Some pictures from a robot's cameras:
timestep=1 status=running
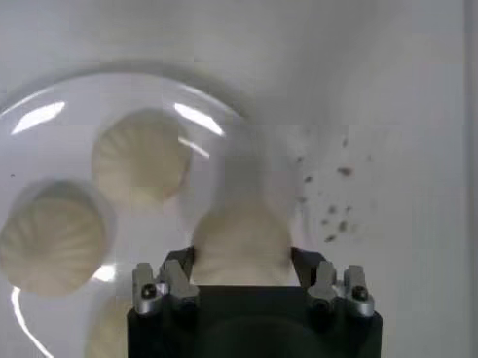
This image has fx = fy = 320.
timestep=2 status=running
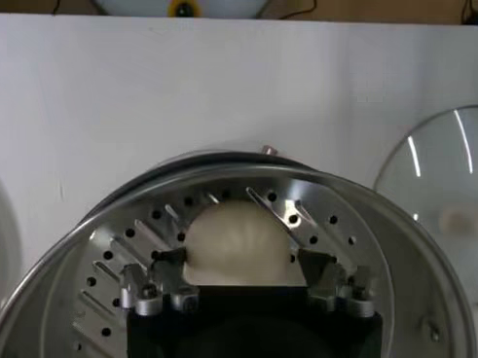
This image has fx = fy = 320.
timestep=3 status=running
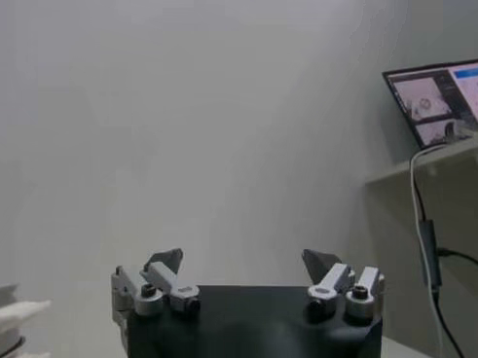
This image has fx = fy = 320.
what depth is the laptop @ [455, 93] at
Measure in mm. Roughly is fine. 939 mm
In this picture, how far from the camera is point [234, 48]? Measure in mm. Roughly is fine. 860 mm
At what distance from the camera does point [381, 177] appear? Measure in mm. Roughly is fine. 803 mm
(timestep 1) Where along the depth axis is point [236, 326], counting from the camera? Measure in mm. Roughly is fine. 133 mm
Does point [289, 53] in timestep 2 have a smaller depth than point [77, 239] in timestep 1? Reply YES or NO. NO
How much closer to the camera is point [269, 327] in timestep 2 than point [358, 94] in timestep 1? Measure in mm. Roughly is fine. 199 mm
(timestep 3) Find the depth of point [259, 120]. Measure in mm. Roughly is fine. 833 mm
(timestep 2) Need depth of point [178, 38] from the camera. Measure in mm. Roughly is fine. 353 mm
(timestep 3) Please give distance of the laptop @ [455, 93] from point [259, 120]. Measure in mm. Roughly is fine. 583 mm
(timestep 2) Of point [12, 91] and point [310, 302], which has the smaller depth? Point [310, 302]
